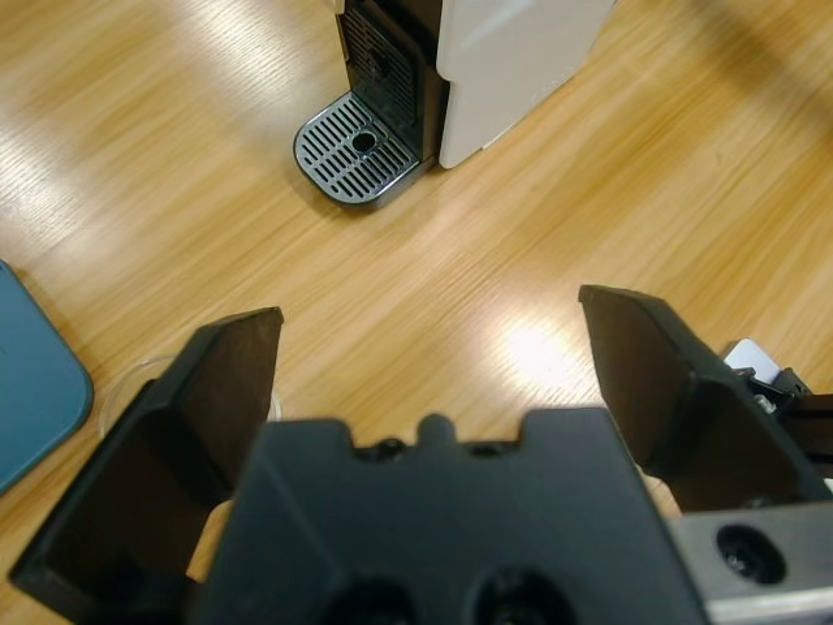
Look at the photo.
Operator: Jaw opening for the drip tray at (x=348, y=152) (inches)? Tell me briefly.
Robot: 3.3 inches wide.
Operator: Can you tell me whether the white coffee machine at (x=447, y=72) or the drip tray at (x=348, y=152) is closer to the camera? Answer in a sentence.
Robot: The nearer one is the white coffee machine.
